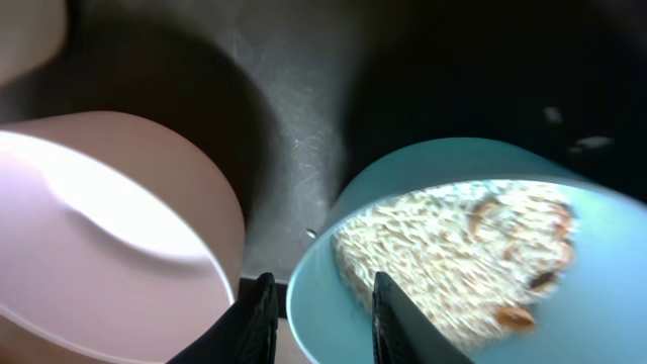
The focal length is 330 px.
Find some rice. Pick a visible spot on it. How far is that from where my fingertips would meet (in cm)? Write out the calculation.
Where the fingertips would meet: at (319, 300), depth ≈ 9.5 cm
Rice: at (466, 239), depth ≈ 14.2 cm
Forward = object depth − fingertip depth = 14.2 − 9.5 = 4.7 cm
Right of the fingertips ≈ 6.4 cm
Down from the fingertips ≈ -0.9 cm
Total distance = √(forward² + right² + down²) = √(4.7² + 6.4² + (-0.9)²) = 8.0 cm
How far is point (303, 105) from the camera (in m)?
0.12
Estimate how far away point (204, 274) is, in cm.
17.9
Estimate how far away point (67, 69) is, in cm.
12.8
